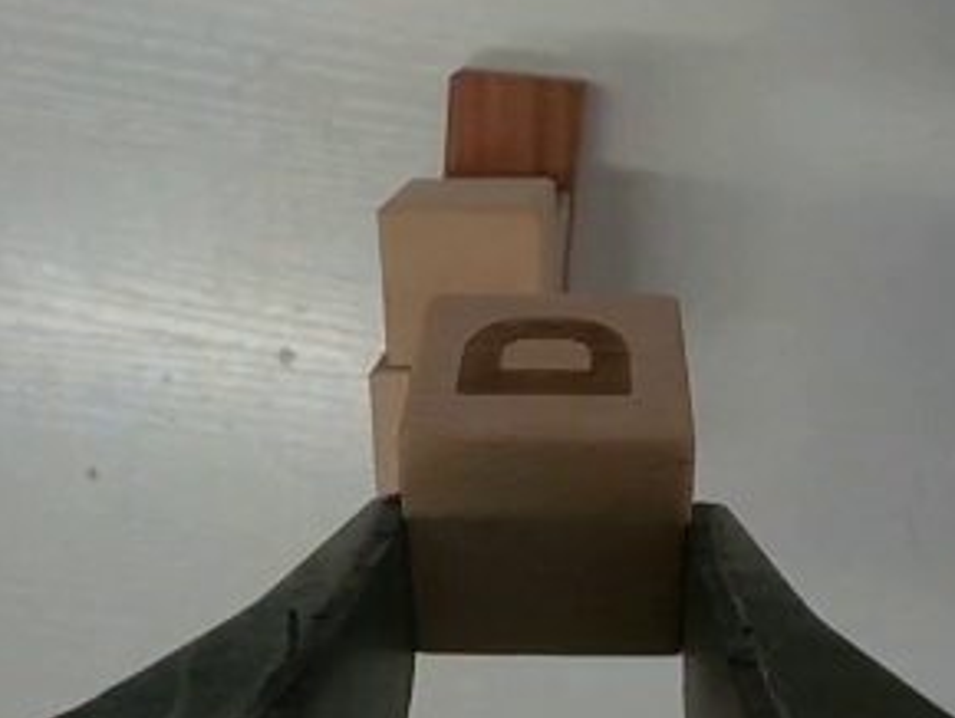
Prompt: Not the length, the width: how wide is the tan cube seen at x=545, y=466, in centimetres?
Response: 3.0

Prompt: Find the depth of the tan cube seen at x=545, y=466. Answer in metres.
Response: 0.135

